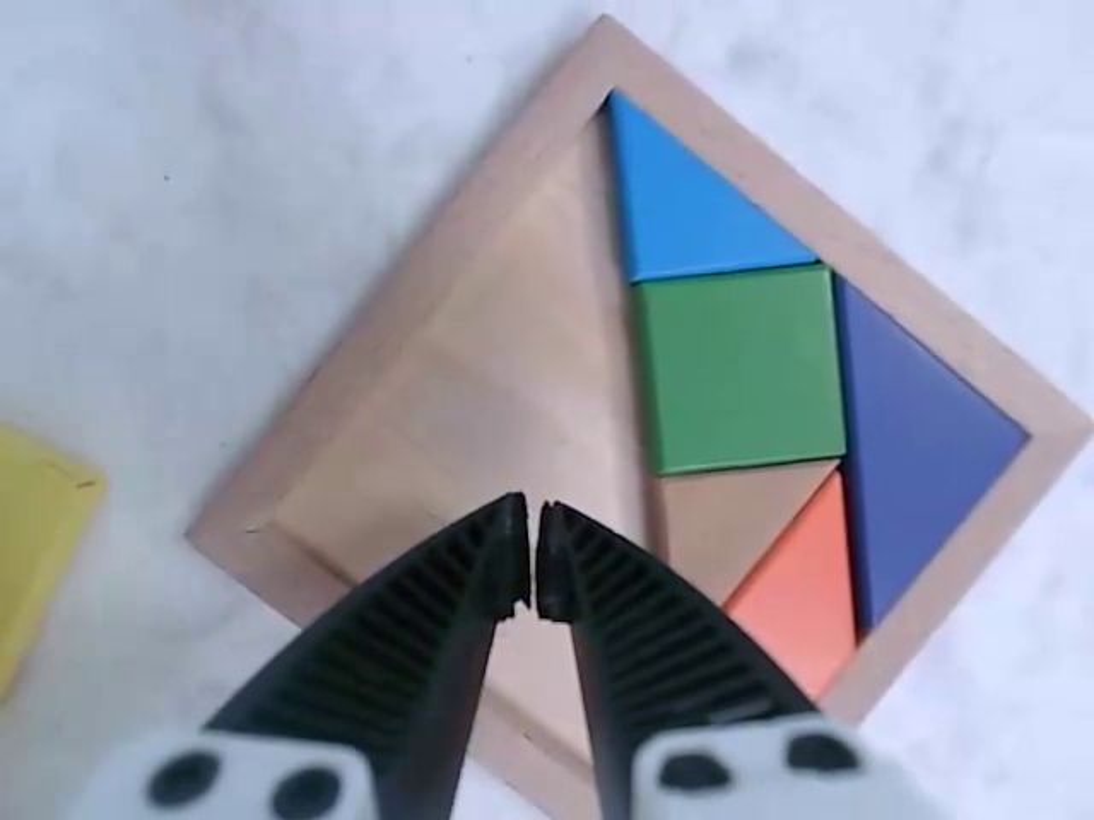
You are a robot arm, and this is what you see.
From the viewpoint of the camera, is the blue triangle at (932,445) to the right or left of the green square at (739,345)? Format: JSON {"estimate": "right"}
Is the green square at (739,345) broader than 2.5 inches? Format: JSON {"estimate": false}
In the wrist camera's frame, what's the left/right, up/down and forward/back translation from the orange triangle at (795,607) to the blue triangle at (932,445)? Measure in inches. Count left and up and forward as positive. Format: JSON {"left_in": -1.0, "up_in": 1.2, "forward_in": 0.0}
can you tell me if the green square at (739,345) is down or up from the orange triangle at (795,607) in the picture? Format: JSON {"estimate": "up"}
